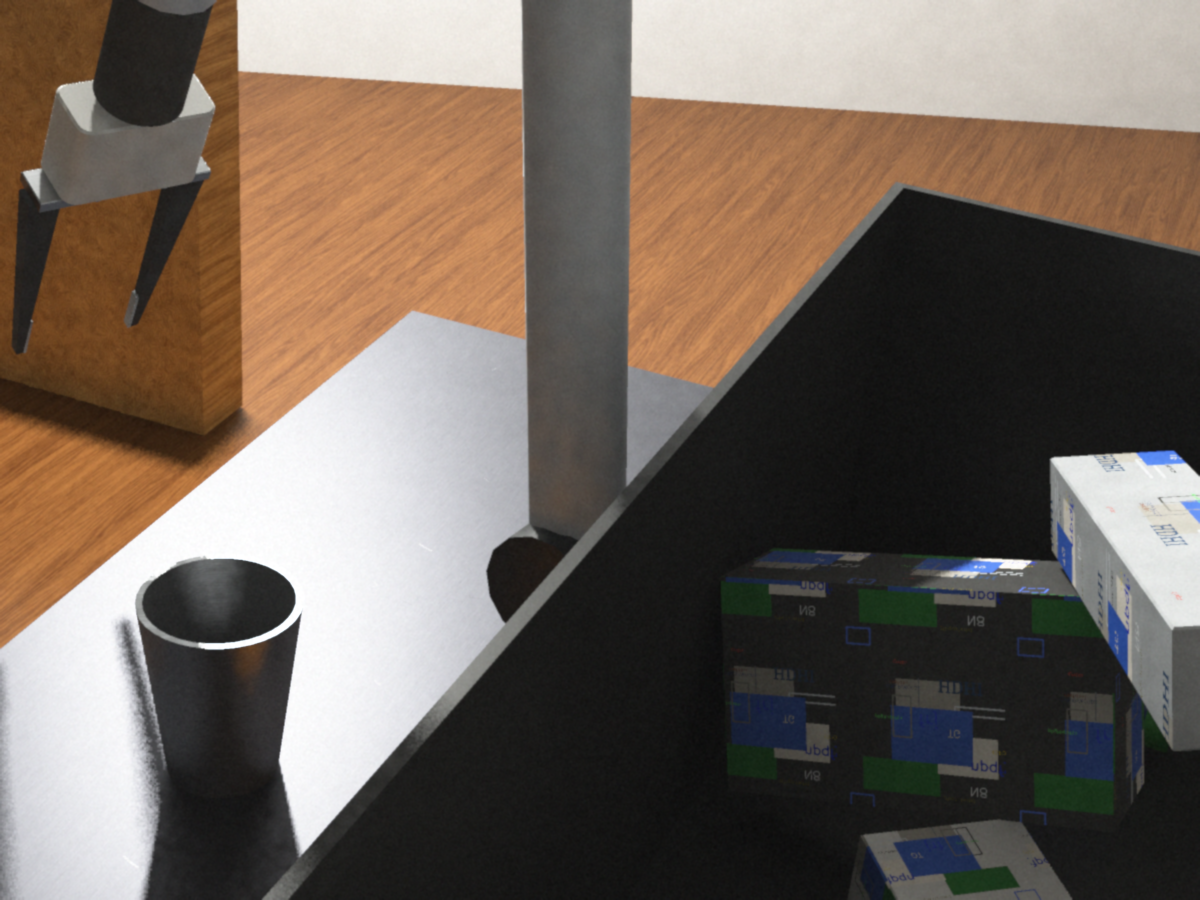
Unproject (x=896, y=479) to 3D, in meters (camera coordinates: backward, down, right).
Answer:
(-0.962, 0.015, 0.154)

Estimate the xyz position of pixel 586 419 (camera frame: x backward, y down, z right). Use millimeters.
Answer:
(-759, -12, -6)

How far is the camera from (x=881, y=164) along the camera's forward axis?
3493 millimetres

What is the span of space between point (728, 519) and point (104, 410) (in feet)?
6.017

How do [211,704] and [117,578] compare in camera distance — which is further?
[117,578]

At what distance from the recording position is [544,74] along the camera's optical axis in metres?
0.698

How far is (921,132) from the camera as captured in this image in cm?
367.0

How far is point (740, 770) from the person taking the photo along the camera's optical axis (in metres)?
0.764

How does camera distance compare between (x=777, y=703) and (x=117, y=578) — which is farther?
(x=117, y=578)

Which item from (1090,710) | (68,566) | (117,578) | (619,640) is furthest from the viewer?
(68,566)

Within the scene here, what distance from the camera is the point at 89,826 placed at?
30.63 inches

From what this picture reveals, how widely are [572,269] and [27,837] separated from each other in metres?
0.326

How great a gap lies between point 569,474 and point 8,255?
1.799m

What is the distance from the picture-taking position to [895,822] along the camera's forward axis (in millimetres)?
819

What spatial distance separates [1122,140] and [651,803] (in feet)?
10.629

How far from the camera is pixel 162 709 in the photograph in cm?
78.1

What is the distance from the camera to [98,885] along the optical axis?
749 mm

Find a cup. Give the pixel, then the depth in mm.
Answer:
(220, 684), 760 mm
